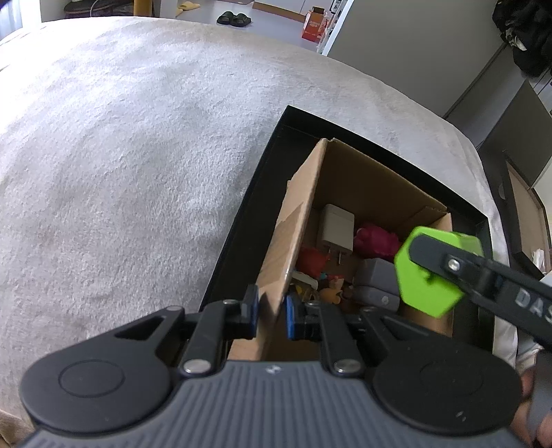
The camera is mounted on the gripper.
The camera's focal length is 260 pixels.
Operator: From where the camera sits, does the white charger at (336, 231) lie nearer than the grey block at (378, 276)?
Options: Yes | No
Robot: No
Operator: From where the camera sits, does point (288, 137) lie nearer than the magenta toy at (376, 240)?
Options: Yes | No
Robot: No
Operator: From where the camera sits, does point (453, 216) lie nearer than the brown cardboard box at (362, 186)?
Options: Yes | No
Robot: No
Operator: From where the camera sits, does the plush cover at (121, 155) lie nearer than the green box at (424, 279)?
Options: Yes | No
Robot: No
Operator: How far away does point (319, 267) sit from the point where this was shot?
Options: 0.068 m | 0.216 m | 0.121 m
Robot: 0.216 m
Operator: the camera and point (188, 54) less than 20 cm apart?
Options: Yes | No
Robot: No
